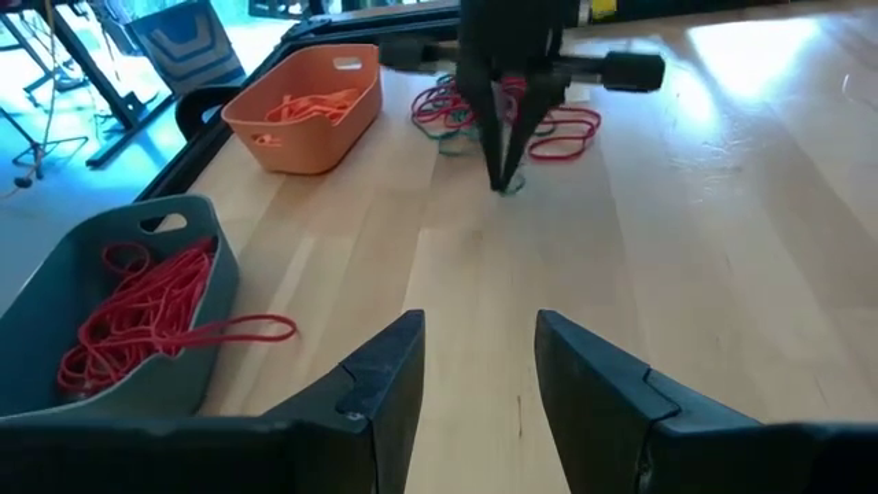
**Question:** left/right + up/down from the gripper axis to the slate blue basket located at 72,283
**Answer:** Move the gripper 10.0 inches left and 2.5 inches down.

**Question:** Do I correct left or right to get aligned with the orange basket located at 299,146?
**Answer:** left

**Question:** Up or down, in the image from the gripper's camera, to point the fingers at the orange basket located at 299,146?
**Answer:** Go up.

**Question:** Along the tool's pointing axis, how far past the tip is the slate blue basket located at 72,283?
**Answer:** 6.6 inches in the pointing direction.

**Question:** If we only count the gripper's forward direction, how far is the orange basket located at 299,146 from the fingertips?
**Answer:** 11.3 inches in the pointing direction.

